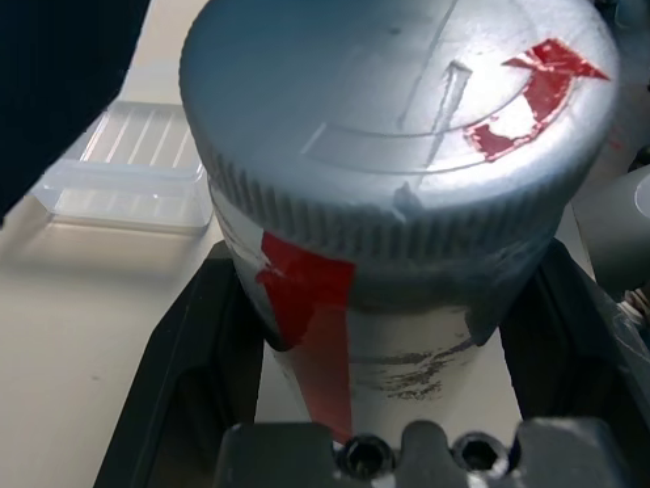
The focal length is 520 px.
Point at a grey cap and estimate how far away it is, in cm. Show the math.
Pixel: (397, 92)
Edges: (182, 94), (613, 94)
Span in pixels = 613 − 182 = 431 px
Real span ≈ 5.4 cm
Distance = focal length × real span ÷ span in pixels = 520 × 5.4 ÷ 431 = 6.5 cm
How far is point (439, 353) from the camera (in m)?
0.084
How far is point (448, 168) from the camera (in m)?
0.057
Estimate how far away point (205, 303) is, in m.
0.090
